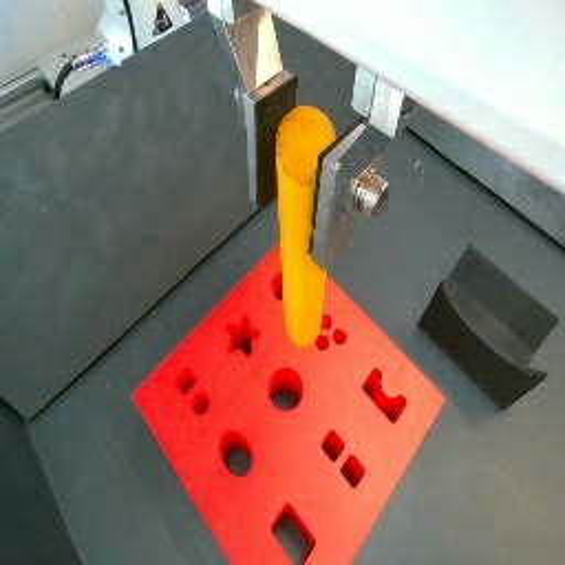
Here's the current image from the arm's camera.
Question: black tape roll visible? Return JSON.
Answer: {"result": false}

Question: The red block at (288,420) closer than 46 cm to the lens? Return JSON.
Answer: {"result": true}

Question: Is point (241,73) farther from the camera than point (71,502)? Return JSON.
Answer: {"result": false}

